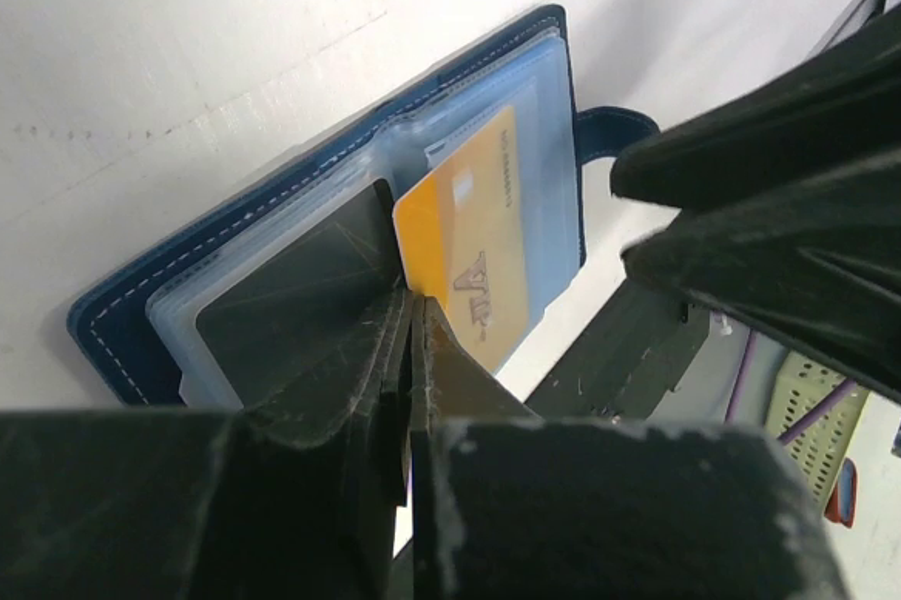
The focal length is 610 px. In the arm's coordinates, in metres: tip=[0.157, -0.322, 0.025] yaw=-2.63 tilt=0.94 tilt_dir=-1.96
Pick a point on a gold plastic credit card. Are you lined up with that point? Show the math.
Gold plastic credit card: pixel (477, 230)
Spot straight below the gripper: (364, 279)
Offset right in the picture ≈ 0.030 m
Offset up in the picture ≈ 0.010 m
Picture right, in the arm's axes = (cos(yaw), sin(yaw)) = (cos(-2.63), sin(-2.63)) = (-0.872, -0.490)
Picture up, in the arm's axes = (-sin(yaw), cos(yaw)) = (0.490, -0.872)
Move = offset right * picture right + offset up * picture up = 0.030 * (-0.872, -0.490) + 0.010 * (0.490, -0.872) = (-0.021, -0.023) m
New position = tip + move = (0.157, -0.322) + (-0.021, -0.023) = (0.136, -0.345) m
Length of the move = sqrt((-0.021)^2 + (-0.023)^2) = 0.031 m
Lined up (within 0.02 m)? 0.031 >= 0.02, so no
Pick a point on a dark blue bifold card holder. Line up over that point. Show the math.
Dark blue bifold card holder: pixel (113, 329)
Spot straight below the gripper: (364, 279)
Offset right in the picture ≈ -0.063 m
Offset up in the picture ≈ 0.012 m, after correcting for the viewing angle (in raw pixels, the point is below the landing spot)
Picture right, in the arm's axes = (cos(yaw), sin(yaw)) = (cos(-2.63), sin(-2.63)) = (-0.872, -0.490)
Picture up, in the arm's axes = (-sin(yaw), cos(yaw)) = (0.490, -0.872)
Move = offset right * picture right + offset up * picture up = -0.063 * (-0.872, -0.490) + 0.012 * (0.490, -0.872) = (0.061, 0.020) m
New position = tip + move = (0.157, -0.322) + (0.061, 0.020) = (0.218, -0.302) m
Length of the move = sqrt(0.061^2 + 0.020^2) = 0.064 m
Lined up to begin with (within 0.02 m)? 0.064 >= 0.02, so no
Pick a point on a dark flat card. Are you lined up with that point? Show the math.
Dark flat card: pixel (293, 300)
Spot straight below the gripper: (364, 279)
Offset right in the picture ≈ -0.028 m
Offset up in the picture ≈ 0.008 m, after correcting for the viewing angle (in raw pixels, the point is below the landing spot)
Picture right, in the arm's axes = (cos(yaw), sin(yaw)) = (cos(-2.63), sin(-2.63)) = (-0.872, -0.490)
Picture up, in the arm's axes = (-sin(yaw), cos(yaw)) = (0.490, -0.872)
Move = offset right * picture right + offset up * picture up = -0.028 * (-0.872, -0.490) + 0.008 * (0.490, -0.872) = (0.028, 0.007) m
New position = tip + move = (0.157, -0.322) + (0.028, 0.007) = (0.185, -0.315) m
Length of the move = sqrt(0.028^2 + 0.007^2) = 0.029 m
Lined up (within 0.02 m)? 0.029 >= 0.02, so no
